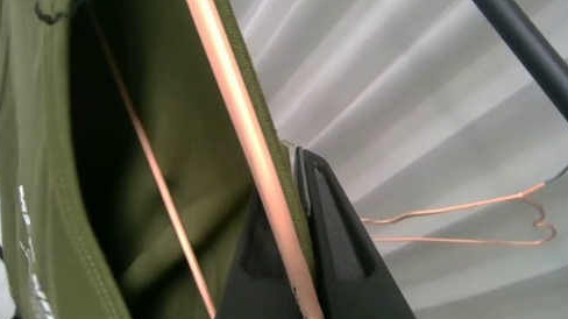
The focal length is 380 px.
the spot at pixel [407, 141] z distance from camera (cm) = 112.1
farthest of the spot at pixel [389, 169] and the spot at pixel [274, 56] = spot at pixel [274, 56]
the spot at pixel [455, 255] depth (from camera) (cm) = 103.1
distance from camera to the spot at pixel [566, 233] (cm) = 84.5
